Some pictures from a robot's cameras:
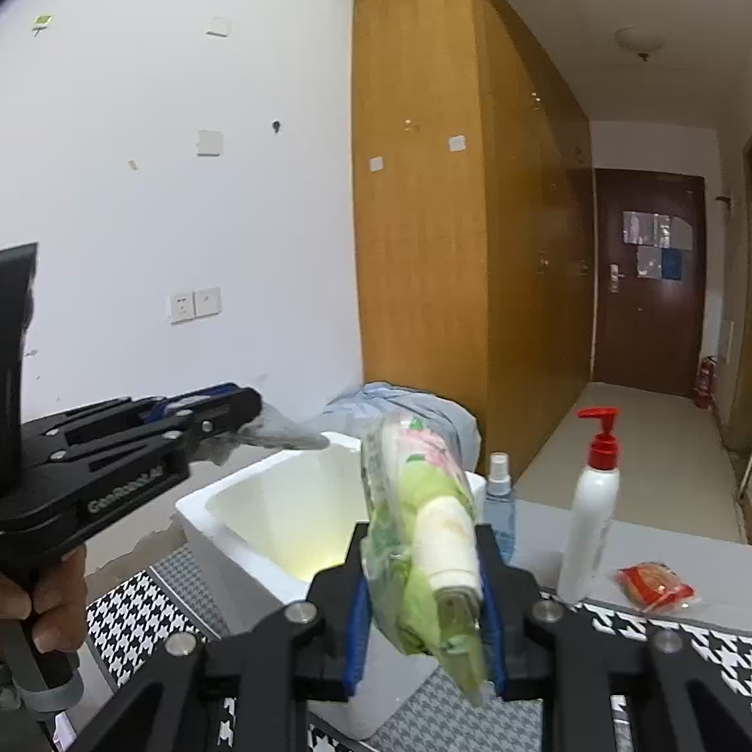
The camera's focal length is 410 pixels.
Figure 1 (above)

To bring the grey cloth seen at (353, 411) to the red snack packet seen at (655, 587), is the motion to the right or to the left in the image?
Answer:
right
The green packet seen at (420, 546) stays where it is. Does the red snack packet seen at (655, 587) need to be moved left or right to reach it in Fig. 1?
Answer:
left
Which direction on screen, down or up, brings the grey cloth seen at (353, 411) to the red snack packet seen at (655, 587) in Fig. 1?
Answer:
down
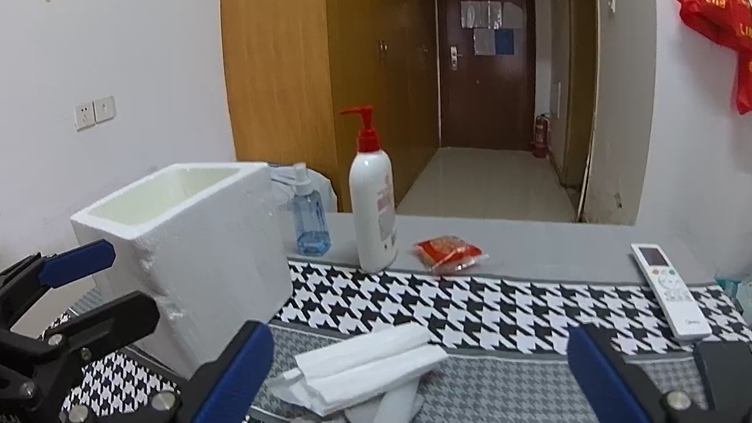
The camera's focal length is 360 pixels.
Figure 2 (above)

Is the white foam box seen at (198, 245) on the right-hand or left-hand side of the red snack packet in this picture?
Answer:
left
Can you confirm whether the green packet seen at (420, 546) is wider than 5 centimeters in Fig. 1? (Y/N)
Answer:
N
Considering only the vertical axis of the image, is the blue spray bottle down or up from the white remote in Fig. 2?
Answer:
up
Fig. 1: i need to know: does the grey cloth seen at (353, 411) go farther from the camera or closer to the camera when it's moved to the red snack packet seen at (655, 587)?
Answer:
closer
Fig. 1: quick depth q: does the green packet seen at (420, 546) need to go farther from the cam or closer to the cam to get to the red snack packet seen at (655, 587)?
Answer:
farther
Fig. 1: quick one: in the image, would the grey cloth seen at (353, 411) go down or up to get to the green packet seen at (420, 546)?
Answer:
down
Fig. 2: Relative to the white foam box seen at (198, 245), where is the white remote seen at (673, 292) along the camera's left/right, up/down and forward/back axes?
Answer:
right 47.5 centimeters, then down 6.2 centimeters, then forward 7.6 centimeters
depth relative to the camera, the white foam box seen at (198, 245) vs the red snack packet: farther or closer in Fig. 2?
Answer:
closer
